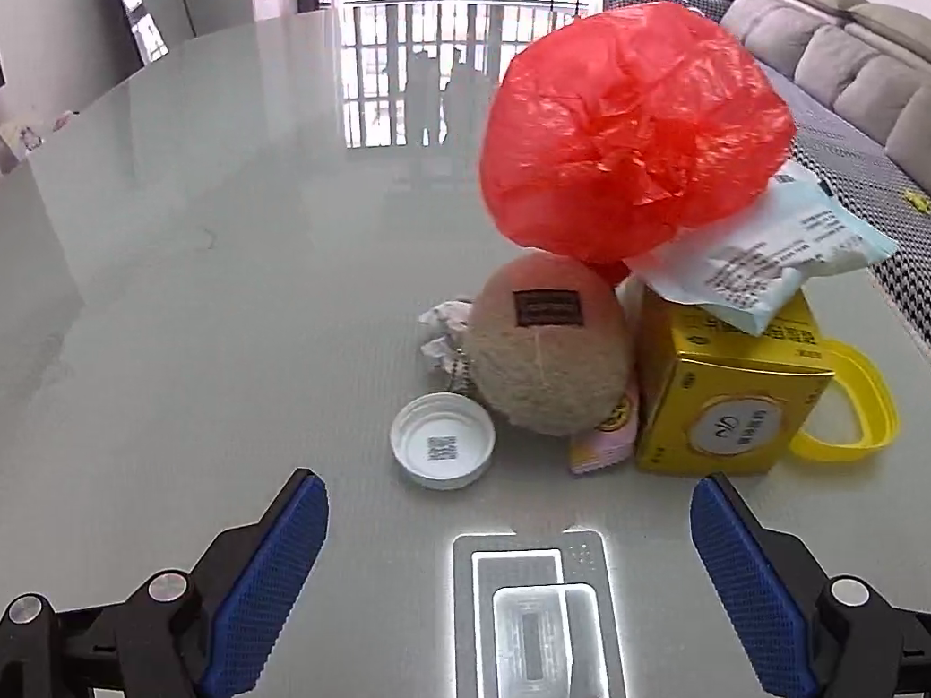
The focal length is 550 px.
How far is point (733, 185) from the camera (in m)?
0.180
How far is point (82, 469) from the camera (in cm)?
18.3
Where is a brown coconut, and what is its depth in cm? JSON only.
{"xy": [551, 351], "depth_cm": 20.5}
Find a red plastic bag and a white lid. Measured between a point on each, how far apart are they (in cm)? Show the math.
Red plastic bag: pixel (632, 136), depth ~ 16.7 cm
White lid: pixel (443, 441), depth ~ 21.6 cm
Difference in the image plane ~ 12.5 cm
Depth difference = 21.6 - 16.7 = 4.9 cm
Distance = sqrt(difference in the image plane**2 + depth difference**2) = sqrt(12.5**2 + 4.9**2) = 13.4 cm
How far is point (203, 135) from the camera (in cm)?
43.0
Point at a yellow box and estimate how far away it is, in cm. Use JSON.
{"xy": [726, 400], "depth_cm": 19.3}
